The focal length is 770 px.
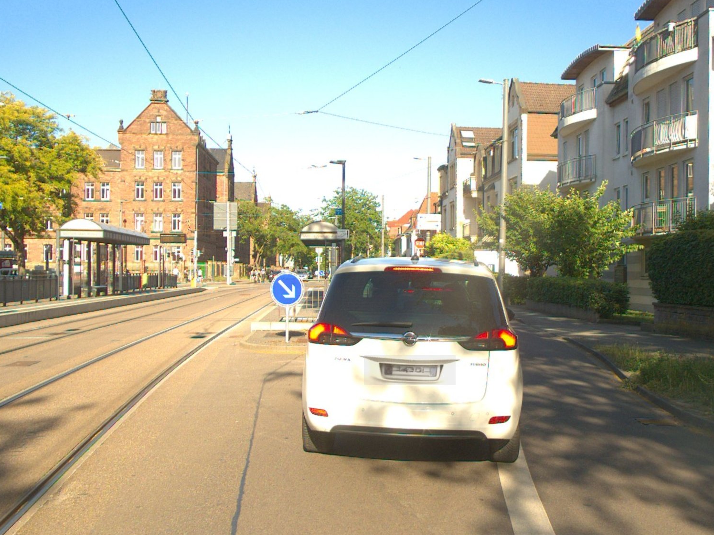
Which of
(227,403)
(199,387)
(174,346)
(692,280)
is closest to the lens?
(227,403)

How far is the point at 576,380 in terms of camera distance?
11.5m

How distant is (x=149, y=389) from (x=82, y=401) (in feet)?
3.57

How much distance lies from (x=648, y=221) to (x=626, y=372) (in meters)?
17.0

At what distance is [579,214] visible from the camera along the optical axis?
1092 inches

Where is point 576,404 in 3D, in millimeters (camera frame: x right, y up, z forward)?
(2700, -1611, 9421)

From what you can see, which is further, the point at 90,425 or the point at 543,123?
the point at 543,123

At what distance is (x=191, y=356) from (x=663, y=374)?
25.8 ft

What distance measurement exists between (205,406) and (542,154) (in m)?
43.9

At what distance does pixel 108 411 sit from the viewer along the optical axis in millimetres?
8492

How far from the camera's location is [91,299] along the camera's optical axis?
30695 millimetres

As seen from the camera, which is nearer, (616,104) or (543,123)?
(616,104)

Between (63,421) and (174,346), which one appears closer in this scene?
(63,421)

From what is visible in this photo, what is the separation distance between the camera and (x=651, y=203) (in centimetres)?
2917

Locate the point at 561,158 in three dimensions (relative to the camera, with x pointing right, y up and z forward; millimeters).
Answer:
(10797, 5512, 40462)

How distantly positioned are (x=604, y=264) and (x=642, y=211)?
2302 mm

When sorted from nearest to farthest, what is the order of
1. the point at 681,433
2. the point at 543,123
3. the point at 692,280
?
1. the point at 681,433
2. the point at 692,280
3. the point at 543,123

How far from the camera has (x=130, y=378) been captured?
11.1m

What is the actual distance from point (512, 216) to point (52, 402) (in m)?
27.6

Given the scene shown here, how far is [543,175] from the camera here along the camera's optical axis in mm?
49600

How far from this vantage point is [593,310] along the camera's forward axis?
23.6m

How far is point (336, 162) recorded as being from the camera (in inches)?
998

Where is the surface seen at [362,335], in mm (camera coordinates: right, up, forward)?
(46, -498, 5929)
